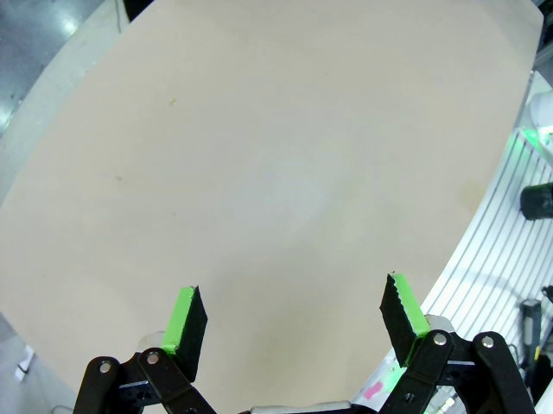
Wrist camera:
Input: Does the spot at column 340, row 339 or the spot at column 540, row 145 sit farther from the camera?
Output: the spot at column 540, row 145
Input: For this image, is the camera closer to the spot at column 110, row 376 or not, when compared with the spot at column 435, row 115?
Output: yep
Input: Which one is farther, camera-wise: the spot at column 321, row 350 or the spot at column 465, row 289?
Output: the spot at column 465, row 289
Input: Camera-to-spot at column 460, row 345 range? Report lengths in centimetres.
Output: 8.7 centimeters
Input: Quick check: how far is the spot at column 321, row 350 from the spot at column 460, row 345? Report lengths in centimetres.
Output: 32.6 centimeters
Input: how far between the spot at column 435, row 115 and the spot at column 465, row 289
Report lengths in centimetres.
Output: 35.9 centimeters
Input: Measure how far the spot at column 540, row 145 and the spot at column 340, row 339 are from each other. Report lengths in centimetres.
Output: 69.4 centimeters
